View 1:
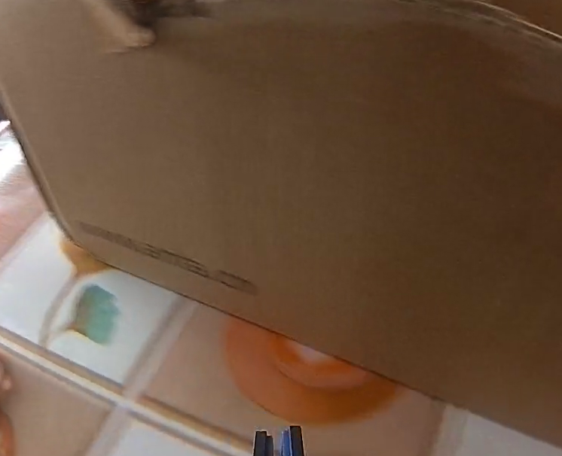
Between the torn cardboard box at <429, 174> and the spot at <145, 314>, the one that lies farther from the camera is the spot at <145, 314>.
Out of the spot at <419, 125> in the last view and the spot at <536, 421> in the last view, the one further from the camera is the spot at <536, 421> in the last view.
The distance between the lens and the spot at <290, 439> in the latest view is 11 cm.
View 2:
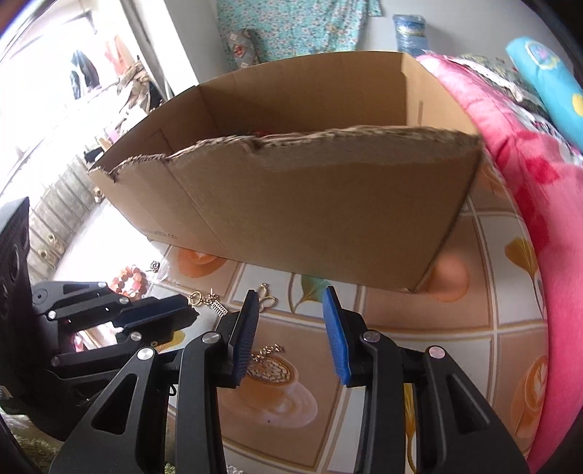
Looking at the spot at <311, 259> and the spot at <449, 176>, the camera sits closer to the spot at <449, 176>.
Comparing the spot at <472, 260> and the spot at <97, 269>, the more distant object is the spot at <97, 269>.
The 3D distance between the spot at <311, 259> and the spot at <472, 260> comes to 12 cm.
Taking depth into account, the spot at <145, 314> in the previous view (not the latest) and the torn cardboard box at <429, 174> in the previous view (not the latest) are 12 cm apart.
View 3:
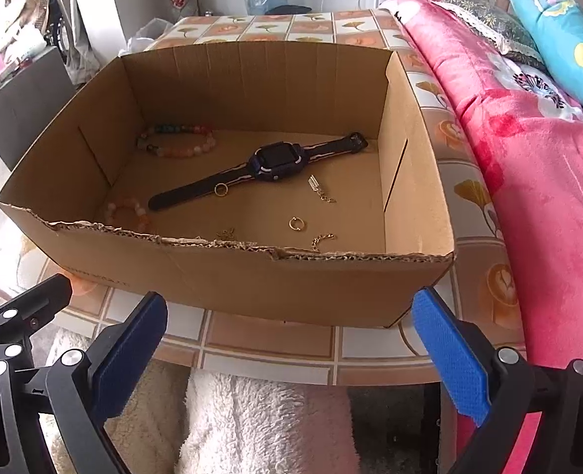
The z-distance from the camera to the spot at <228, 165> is 31 cm.
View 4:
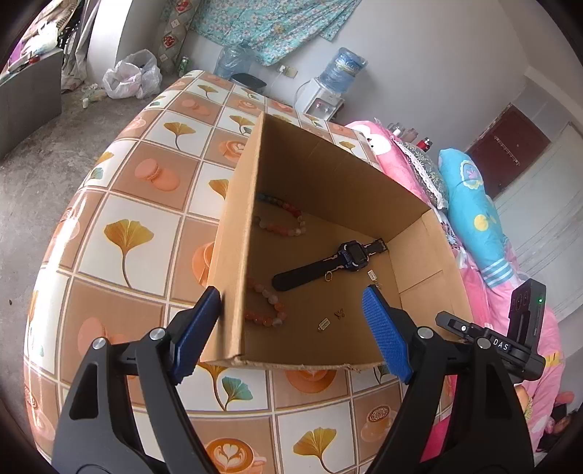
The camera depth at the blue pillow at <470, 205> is 58 cm.
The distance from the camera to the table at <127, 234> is 17 cm.
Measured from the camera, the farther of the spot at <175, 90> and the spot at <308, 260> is the spot at <175, 90>.
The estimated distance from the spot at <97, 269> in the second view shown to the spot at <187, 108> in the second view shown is 27 cm.
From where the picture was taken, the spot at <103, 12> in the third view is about 113 cm away.
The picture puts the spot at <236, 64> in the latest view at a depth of 127 cm.
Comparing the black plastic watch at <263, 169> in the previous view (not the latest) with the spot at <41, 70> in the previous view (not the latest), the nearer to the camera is the black plastic watch at <263, 169> in the previous view (not the latest).
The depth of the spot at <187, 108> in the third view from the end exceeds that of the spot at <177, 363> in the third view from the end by 20 cm.
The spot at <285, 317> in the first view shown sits 14 cm from the camera.
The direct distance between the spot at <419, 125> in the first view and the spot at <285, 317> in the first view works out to 8 cm.
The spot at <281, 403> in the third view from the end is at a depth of 11 cm.
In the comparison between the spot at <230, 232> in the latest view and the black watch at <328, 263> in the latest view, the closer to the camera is the spot at <230, 232> in the latest view.
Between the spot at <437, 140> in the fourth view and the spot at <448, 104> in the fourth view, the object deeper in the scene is the spot at <437, 140> in the fourth view.
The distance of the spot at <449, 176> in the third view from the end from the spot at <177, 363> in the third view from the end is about 11 cm.
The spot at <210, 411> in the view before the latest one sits 21 cm from the camera.
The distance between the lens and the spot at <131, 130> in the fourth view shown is 24 cm.
